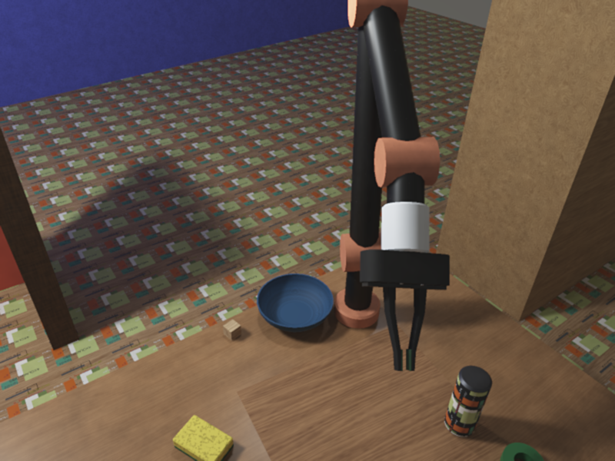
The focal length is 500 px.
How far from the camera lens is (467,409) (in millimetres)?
822

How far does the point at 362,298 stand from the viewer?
1.041m

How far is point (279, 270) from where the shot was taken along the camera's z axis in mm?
2187

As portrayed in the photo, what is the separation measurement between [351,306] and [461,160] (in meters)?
1.096

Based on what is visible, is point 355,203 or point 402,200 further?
point 355,203

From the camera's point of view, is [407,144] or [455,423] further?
[455,423]

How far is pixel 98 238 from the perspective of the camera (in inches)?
92.14

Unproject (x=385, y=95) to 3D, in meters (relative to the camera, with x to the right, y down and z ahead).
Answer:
(0.119, -0.206, 0.765)

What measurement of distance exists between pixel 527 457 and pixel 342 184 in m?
2.048

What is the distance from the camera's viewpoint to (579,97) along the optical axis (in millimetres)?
1484

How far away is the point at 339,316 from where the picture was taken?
107.1cm

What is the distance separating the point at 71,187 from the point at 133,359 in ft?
4.294

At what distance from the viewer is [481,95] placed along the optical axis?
176.3cm

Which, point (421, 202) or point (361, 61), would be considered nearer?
point (421, 202)

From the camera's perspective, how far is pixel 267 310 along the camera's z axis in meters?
1.087

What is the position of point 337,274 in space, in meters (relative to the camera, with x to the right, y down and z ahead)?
(0.073, 0.106, 1.206)

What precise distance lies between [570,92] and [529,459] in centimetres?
111.9
